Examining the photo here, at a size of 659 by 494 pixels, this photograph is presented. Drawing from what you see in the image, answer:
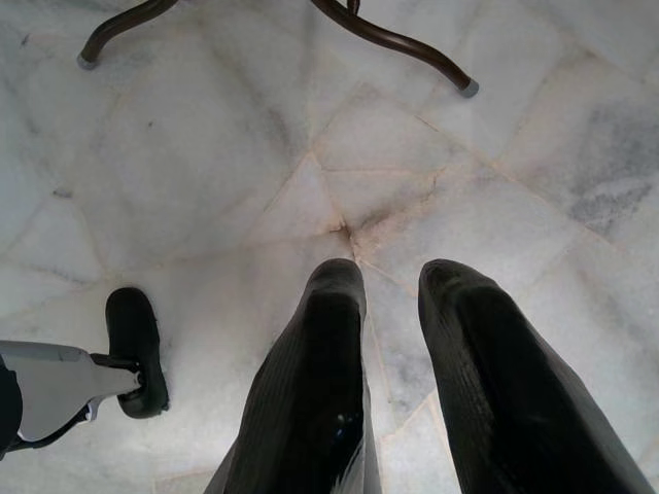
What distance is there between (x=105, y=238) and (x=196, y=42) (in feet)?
1.176

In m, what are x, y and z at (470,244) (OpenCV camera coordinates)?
(0.216, 0.002, 0.645)

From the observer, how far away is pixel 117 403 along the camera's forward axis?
63.4cm

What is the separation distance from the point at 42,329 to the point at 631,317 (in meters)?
0.913

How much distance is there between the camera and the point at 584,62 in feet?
2.230

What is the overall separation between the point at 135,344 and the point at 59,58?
503 mm

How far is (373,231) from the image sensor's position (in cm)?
65.0

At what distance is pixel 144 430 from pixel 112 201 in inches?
14.27

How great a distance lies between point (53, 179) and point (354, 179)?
19.40 inches

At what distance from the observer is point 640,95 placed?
0.671 metres

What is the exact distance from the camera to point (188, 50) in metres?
0.695

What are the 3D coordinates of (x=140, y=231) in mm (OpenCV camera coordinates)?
(-305, -20, 659)

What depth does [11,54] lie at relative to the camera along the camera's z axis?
70.2 centimetres

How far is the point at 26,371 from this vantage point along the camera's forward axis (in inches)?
14.27

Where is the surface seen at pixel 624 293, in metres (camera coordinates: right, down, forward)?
(0.450, 0.078, 0.635)

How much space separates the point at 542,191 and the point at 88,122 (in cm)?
74.7

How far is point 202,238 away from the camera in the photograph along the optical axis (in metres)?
0.655

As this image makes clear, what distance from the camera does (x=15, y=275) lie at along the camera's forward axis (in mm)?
658
